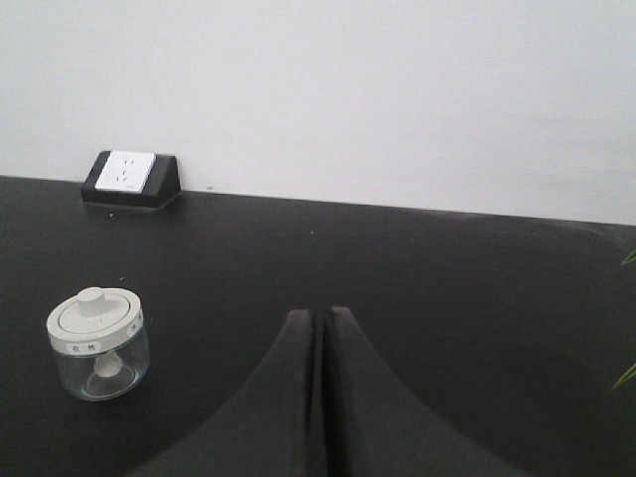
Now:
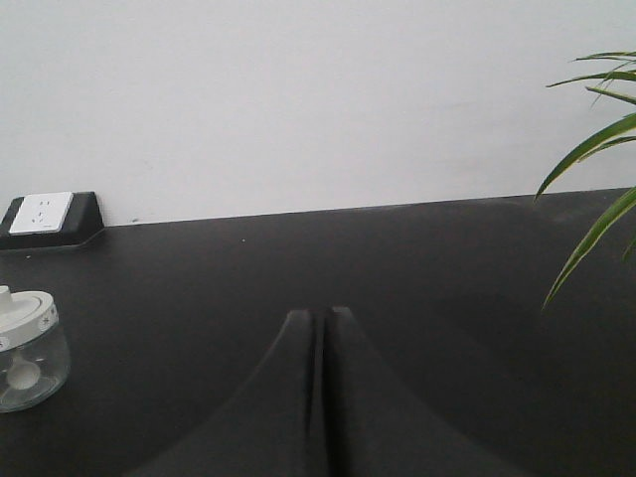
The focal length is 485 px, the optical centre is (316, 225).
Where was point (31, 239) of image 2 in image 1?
[114, 197]
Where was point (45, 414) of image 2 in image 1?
[125, 407]
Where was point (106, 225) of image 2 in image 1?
[183, 188]
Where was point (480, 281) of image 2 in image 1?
[548, 332]
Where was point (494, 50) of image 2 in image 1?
[610, 67]
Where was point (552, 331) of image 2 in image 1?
[614, 412]
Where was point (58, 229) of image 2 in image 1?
[139, 190]
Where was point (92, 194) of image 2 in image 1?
[173, 158]
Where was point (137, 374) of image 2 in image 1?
[207, 378]
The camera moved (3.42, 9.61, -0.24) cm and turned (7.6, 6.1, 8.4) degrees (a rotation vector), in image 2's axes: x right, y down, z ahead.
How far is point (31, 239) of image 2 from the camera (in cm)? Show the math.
Match in image 1: (114, 197)
Lens distortion: small
Corrected for the turn = (114, 197) rotated by (-7.6, -6.1, -8.4) degrees = (52, 297)
Disparity in y = 297 − 239 = 58 px
Pixels from centre = 297 − 225 = 72 px
Depth = (focal length × move down − pixels from centre × move ahead) / disparity = (485 × 9.61 − 72 × (-0.24)) / 58 = (4660.85 − (-17.28)) / 58 = 4678.13 / 58 = 80.7 cm
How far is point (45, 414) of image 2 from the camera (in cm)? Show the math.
Match in image 1: (125, 407)
Lens distortion: small
Corrected for the turn = (125, 407) rotated by (-7.6, -6.1, -8.4) degrees = (85, 530)
Disparity in y = 530 − 414 = 116 px
Pixels from centre = 530 − 225 = 305 px
Depth = (focal length × move down − pixels from centre × move ahead) / disparity = (485 × 9.61 − 305 × (-0.24)) / 116 = (4660.85 − (-73.2)) / 116 = 4734.05 / 116 = 40.8 cm
